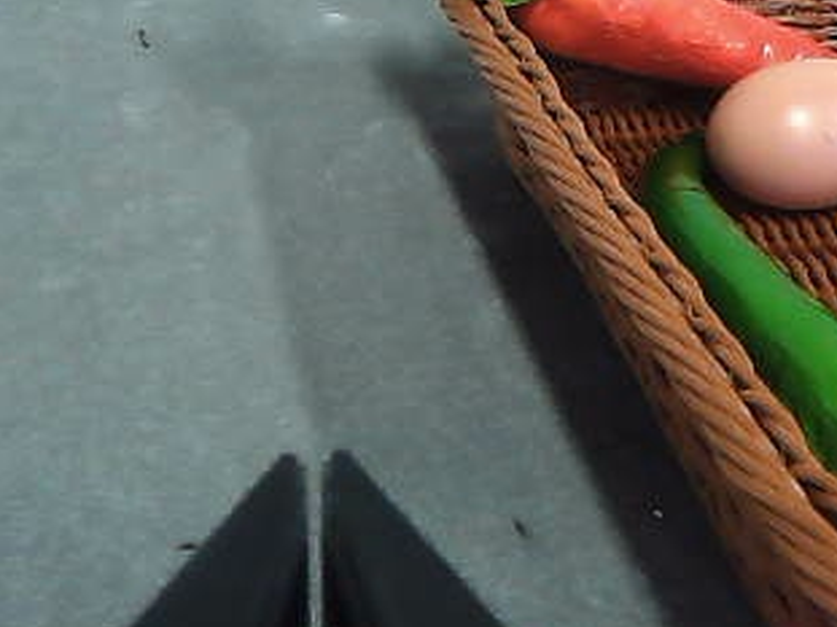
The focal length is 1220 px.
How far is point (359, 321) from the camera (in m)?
0.337
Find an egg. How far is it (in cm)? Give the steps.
Pixel: (808, 135)
Endpoints: (808, 60), (808, 208)
Apparent span = 208 - 60 = 148 px
Actual span ~ 4.3 cm
Depth = focal length * actual span / apparent span = 1220 * 4.3 / 148 = 35.4 cm
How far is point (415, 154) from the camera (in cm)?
41.5
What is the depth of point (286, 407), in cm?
30.8
